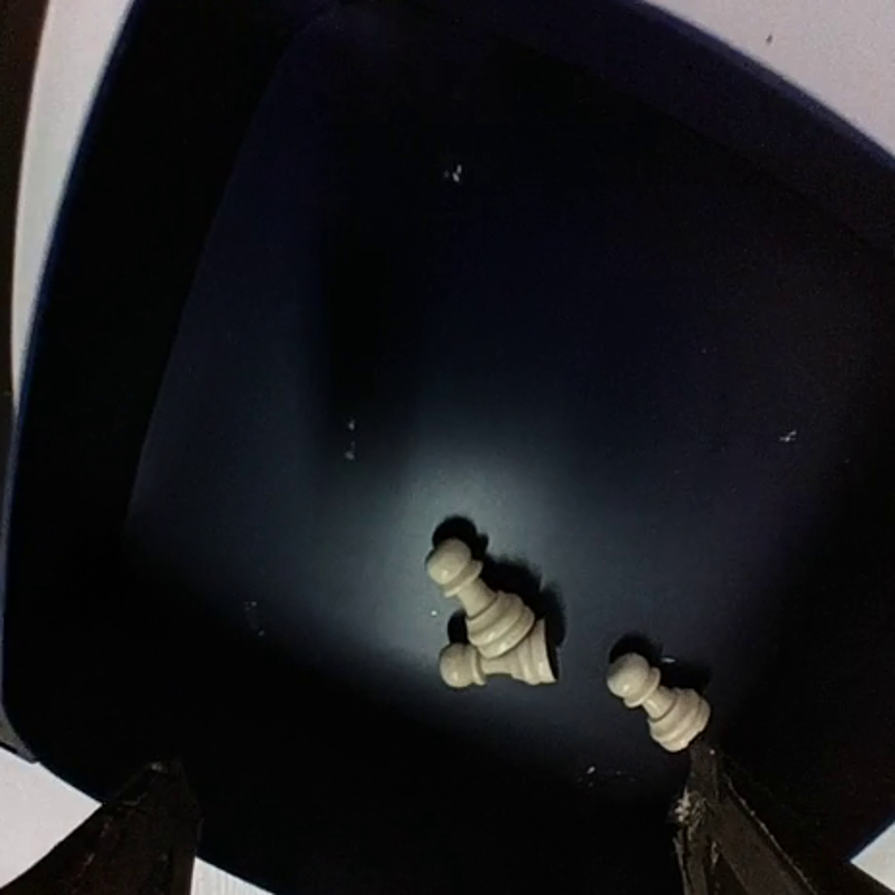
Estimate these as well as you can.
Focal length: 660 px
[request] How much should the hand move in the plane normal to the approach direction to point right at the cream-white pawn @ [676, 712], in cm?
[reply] right: 6.0 cm; down: 3.3 cm
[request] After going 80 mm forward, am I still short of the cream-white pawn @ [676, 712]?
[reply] no
